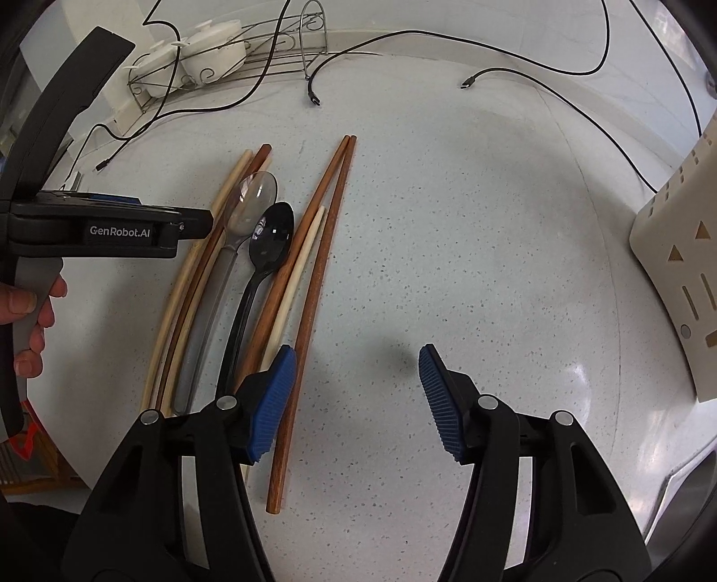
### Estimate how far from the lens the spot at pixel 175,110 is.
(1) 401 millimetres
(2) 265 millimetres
2

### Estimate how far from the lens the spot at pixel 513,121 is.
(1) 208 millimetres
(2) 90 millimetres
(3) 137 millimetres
1

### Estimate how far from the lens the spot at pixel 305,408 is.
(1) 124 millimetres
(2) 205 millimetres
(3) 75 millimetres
1

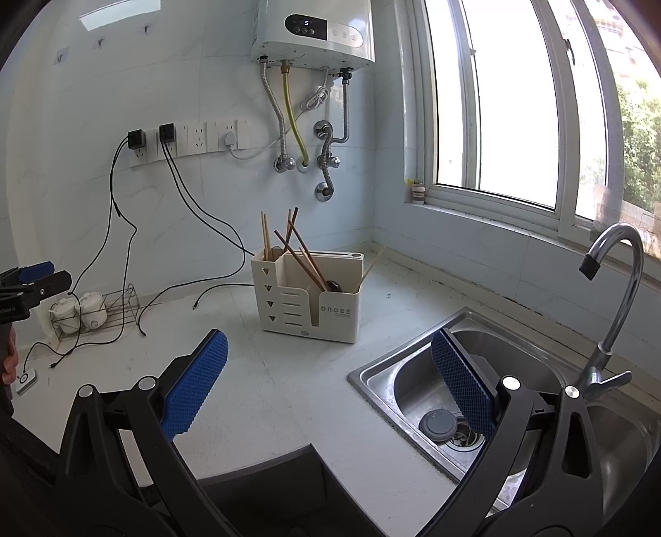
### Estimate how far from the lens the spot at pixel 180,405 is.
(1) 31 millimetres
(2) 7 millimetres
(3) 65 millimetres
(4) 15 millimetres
3

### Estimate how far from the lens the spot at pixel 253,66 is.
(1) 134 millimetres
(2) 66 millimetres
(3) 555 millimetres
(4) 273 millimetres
3

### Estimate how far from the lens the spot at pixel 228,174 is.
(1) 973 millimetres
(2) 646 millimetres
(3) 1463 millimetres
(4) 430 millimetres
2

